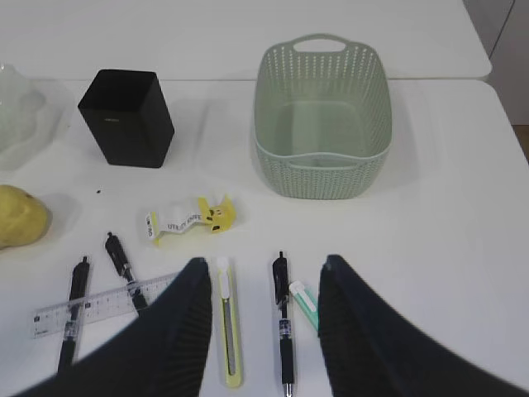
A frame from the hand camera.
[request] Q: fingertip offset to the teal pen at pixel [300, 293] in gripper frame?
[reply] right 4.2 centimetres, down 19.5 centimetres, forward 22.4 centimetres
